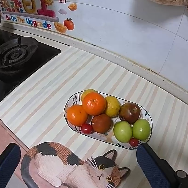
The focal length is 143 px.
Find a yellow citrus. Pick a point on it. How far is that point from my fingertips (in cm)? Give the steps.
Where the fingertips would meet: at (77, 139), depth ≈ 13.1 cm
Yellow citrus: at (112, 106), depth ≈ 39.6 cm
Ahead = object depth - fingertip depth = 39.6 - 13.1 = 26.5 cm
Right of the fingertips ≈ 9.8 cm
Down from the fingertips ≈ -2.4 cm
Distance = √(ahead² + right² + down²) = √(26.5² + 9.8² + (-2.4)²) = 28.4 cm
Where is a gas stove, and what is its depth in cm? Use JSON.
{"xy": [12, 65], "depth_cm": 53.3}
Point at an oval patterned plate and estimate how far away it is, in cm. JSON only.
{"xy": [147, 115], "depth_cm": 41.6}
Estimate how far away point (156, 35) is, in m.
0.389
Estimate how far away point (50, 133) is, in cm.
42.3
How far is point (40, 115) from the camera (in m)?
0.460
